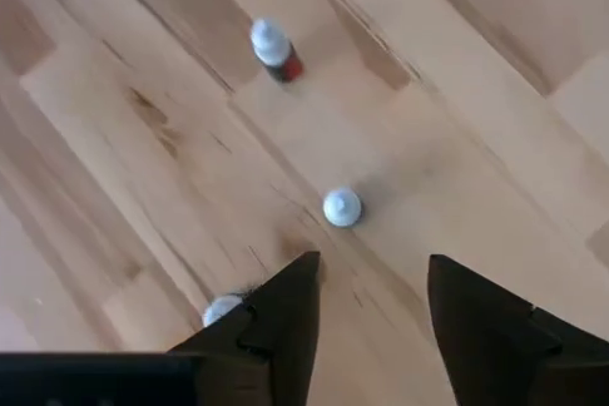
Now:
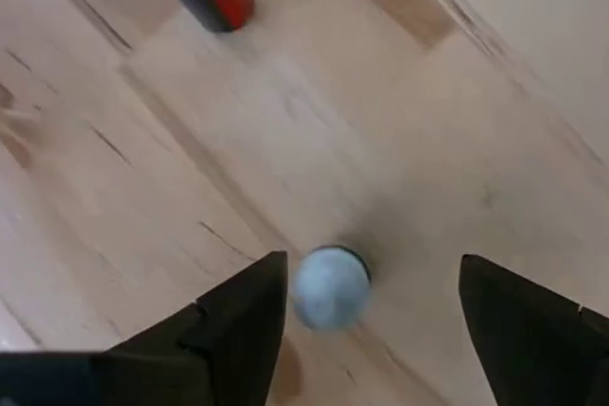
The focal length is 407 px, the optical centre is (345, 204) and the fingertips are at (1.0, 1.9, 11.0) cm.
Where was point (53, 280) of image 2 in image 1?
[187, 220]
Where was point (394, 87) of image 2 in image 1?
[377, 111]
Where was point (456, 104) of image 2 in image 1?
[412, 121]
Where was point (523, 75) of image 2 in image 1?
[449, 106]
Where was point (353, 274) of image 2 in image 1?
[354, 201]
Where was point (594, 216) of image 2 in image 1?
[490, 183]
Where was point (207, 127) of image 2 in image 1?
[276, 134]
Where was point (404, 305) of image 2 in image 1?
[383, 228]
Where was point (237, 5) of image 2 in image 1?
[294, 69]
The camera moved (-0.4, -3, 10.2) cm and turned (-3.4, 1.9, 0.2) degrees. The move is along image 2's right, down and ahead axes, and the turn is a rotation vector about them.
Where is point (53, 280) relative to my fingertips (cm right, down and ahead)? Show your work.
Match in image 1: (187, 220)
Lens distortion: small
Corrected for the turn = (187, 220) rotated by (3.4, -1.9, -0.2) degrees = (171, 196)
Disparity in x = 171 - 53 = 118 px
Pixels from centre = 171 - 345 = -174 px
Depth = (focal length * move right - pixels from centre * move ahead) / disparity = (407 * (-0.4) - (-174) * 10.2) / 118 = (-162.8 - (-1774.8)) / 118 = 1612 / 118 = 13.7 cm
Right of the camera ≈ -10.0 cm
Down from the camera ≈ 2.6 cm
Offset = (right, down, depth) - fingertips = (-10.0, 2.6, 13.7) - (1.0, 1.9, 11.0) = (-11.0, 0.7, 2.7) cm
Is that point where the fingertips would close? no
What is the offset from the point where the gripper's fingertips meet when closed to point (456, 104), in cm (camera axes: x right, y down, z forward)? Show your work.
Match in image 1: (412, 121)
Lens distortion: small
Corrected for the turn = (412, 121) rotated by (3.4, -1.9, -0.2) degrees = (399, 96)
Disparity in x = 399 - 456 = -57 px
Pixels from centre = 399 - 345 = 54 px
Depth = (focal length * move right - pixels from centre * move ahead) / disparity = (407 * (-0.4) - 54 * 10.2) / (-57) = (-162.8 - 550.8) / (-57) = -713.6 / (-57) = 12.5 cm
Right of the camera = (x - centre x) * depth / focal length = (456 - 345) * 12.5 / 407 = 3.4 cm
Down from the camera = (y - centre y) * depth / focal length = (104 - 204) * 12.5 / 407 = -3.1 cm
Offset = (right, down, depth) - fingertips = (3.4, -3.1, 12.5) - (1.0, 1.9, 11.0) = (2.4, -5.0, 1.5) cm
Is that point where the fingertips would close? no
